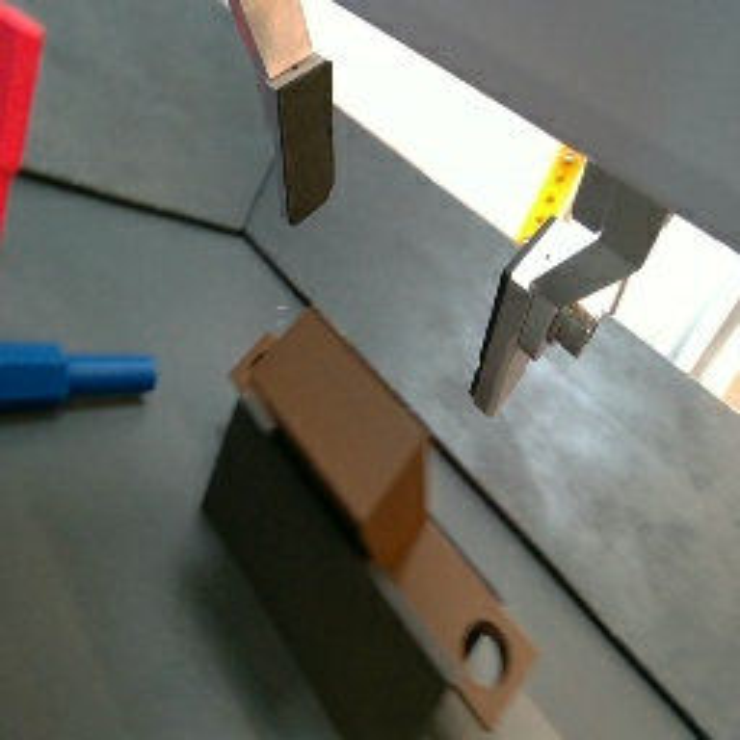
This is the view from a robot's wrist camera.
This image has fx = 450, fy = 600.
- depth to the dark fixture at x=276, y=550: 18.6 centimeters
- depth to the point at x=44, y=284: 26.7 centimeters
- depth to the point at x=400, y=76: 74.9 centimeters
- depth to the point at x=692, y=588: 33.3 centimeters
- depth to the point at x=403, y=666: 15.5 centimeters
